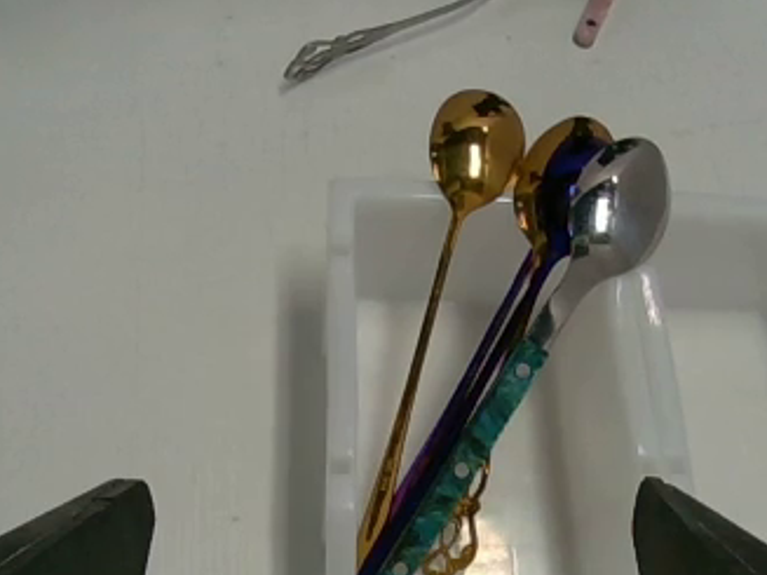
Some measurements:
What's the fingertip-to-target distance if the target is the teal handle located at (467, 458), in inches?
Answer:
Around 8.4 inches, I'd say.
